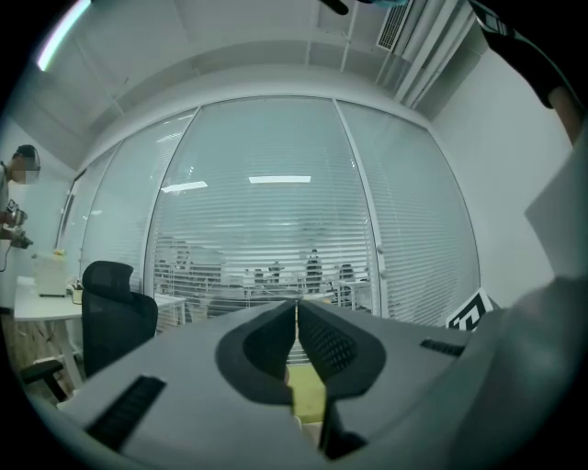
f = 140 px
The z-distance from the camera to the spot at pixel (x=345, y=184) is 62 centimetres.
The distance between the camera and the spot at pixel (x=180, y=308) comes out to 45 centimetres.
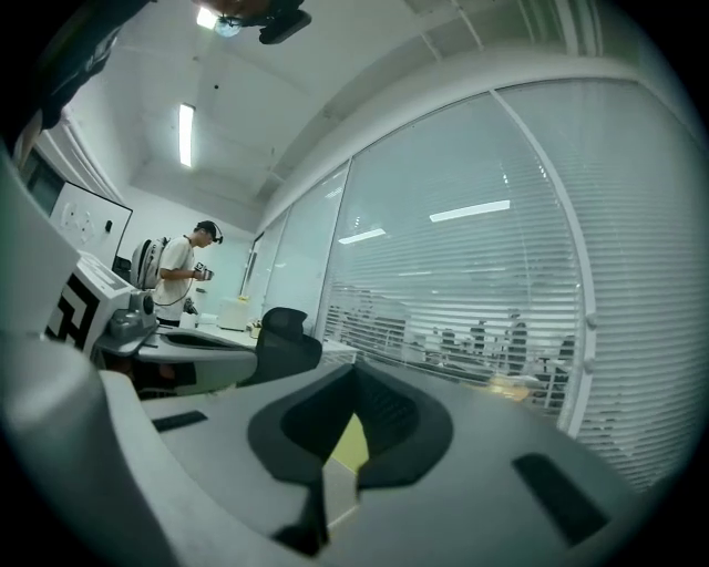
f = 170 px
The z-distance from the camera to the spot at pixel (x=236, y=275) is 296 centimetres.
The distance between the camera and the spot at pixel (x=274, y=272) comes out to 166 centimetres.
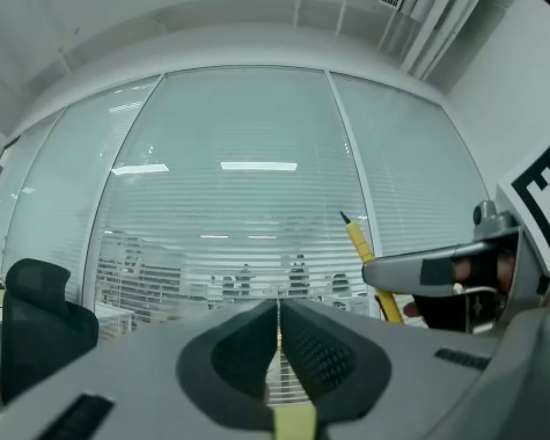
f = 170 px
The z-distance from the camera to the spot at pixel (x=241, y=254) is 54 centimetres.
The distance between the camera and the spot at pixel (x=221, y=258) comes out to 53 centimetres.
